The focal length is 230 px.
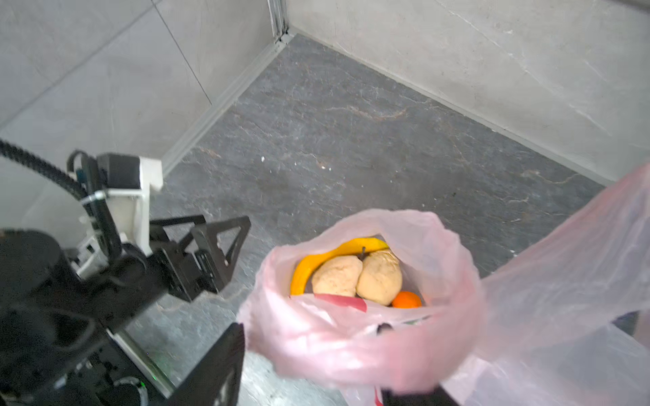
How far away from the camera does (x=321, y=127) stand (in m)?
0.499

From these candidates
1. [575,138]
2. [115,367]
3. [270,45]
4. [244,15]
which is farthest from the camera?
[270,45]

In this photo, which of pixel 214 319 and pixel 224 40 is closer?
pixel 214 319

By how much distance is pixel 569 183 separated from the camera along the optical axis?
17.08 inches

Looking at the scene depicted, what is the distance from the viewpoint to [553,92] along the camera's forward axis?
400 millimetres

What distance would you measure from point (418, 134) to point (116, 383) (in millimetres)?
674

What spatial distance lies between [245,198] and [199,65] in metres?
0.310

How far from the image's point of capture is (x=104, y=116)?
1.347 ft

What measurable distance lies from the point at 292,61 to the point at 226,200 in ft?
1.191

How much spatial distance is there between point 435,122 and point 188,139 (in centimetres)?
55.2

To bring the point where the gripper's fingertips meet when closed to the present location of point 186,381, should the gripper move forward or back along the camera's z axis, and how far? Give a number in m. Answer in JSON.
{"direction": "back", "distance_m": 0.032}

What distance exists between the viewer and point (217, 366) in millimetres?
68

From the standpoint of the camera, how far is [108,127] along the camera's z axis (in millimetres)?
424

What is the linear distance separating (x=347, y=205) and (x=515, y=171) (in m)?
0.338

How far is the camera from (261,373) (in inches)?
14.15

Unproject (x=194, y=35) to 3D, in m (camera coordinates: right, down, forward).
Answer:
(-0.239, -0.323, 0.467)

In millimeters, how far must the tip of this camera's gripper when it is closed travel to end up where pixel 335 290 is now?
240

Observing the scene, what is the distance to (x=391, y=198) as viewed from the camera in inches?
17.35

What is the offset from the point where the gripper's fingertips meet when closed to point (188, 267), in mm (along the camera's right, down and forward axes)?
(-123, 11, 136)

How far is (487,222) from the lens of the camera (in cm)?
41.8

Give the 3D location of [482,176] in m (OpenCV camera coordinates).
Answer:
(0.338, -0.049, 0.445)

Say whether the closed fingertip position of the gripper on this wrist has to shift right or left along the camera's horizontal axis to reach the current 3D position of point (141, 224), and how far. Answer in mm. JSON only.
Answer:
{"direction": "left", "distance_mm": 162}

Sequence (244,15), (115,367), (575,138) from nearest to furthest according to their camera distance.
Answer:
(115,367) < (575,138) < (244,15)

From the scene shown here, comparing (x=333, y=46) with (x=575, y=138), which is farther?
(x=333, y=46)

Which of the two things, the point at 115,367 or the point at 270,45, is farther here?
the point at 270,45

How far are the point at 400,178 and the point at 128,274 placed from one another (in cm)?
43.6

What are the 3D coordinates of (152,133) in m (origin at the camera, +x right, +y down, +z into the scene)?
(-0.347, -0.143, 0.498)
